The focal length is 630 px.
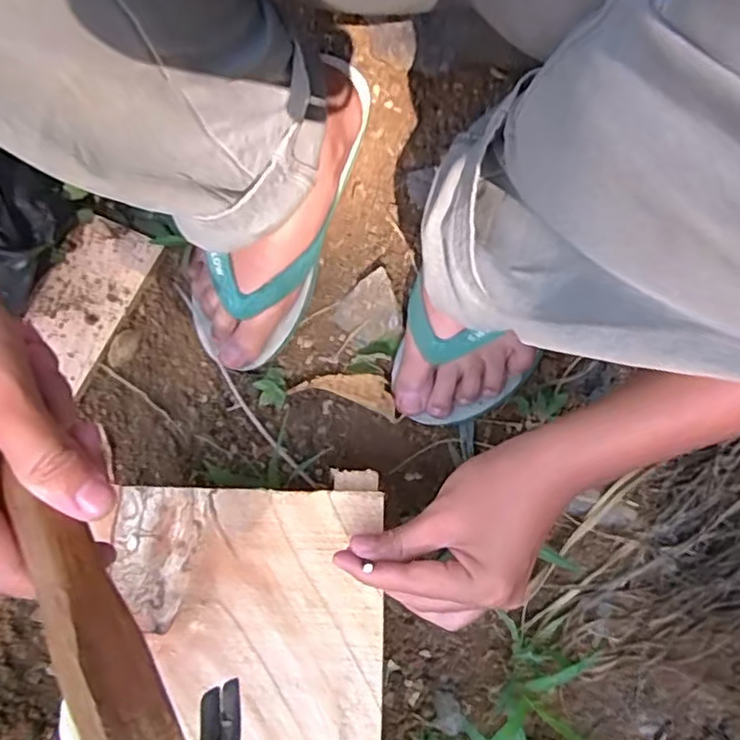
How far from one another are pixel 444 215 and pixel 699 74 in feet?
0.791

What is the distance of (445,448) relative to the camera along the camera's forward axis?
1.631 ft

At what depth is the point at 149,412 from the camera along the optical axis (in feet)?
1.698

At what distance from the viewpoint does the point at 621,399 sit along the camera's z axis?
32.9cm

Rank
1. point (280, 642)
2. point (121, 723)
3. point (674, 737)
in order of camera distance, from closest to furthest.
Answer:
point (121, 723) → point (280, 642) → point (674, 737)

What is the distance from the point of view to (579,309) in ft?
0.839

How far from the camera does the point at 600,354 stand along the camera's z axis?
233mm

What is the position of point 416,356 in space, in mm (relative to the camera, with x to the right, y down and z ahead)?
(36, -10, 488)

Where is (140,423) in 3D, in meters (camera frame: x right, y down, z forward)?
(-0.186, 0.044, 0.513)

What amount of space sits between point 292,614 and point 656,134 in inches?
13.59

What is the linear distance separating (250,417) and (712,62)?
438mm

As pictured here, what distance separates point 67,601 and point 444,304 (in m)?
0.251

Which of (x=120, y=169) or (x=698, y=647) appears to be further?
(x=698, y=647)

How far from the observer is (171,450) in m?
0.503

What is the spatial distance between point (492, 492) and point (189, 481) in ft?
0.852

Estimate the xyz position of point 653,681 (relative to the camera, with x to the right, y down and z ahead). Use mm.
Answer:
(203, 223, 435)

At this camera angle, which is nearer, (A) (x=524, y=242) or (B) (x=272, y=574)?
(A) (x=524, y=242)

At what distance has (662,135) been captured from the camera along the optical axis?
13.9 centimetres

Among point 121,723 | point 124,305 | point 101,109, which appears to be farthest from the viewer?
point 124,305

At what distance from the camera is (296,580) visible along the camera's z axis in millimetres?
395

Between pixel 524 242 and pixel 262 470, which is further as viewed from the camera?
pixel 262 470

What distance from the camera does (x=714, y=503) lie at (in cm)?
43.3

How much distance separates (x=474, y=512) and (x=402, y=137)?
1.127 feet
